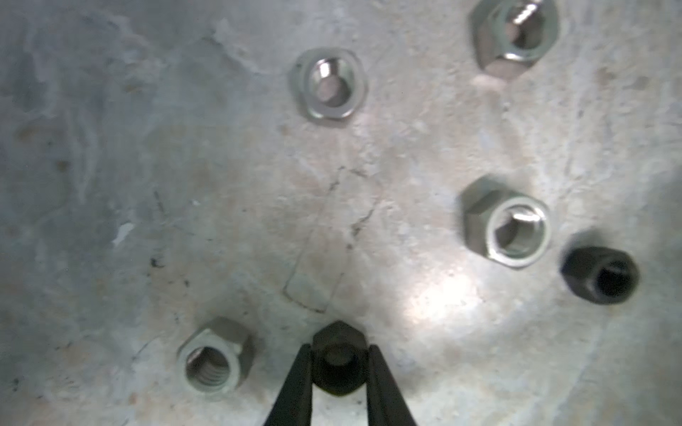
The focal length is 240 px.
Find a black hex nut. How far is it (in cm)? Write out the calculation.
Location: (600, 271)
Edges: (593, 302), (607, 248)
Apparent span = √((607 - 593)² + (302 - 248)²) = 56 px
True span ≈ 1.9 cm
Depth = focal length × true span / apparent span = 240 × 1.9 / 56 = 8.1 cm
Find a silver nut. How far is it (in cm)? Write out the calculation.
Location: (214, 361)
Edges: (193, 334), (240, 382)
Apparent span = √((240 - 193)² + (382 - 334)²) = 67 px
True span ≈ 2.5 cm
Depth = focal length × true span / apparent span = 240 × 2.5 / 67 = 9.0 cm
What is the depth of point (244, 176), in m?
0.09
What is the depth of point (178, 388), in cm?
10.1
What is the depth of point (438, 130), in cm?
9.0
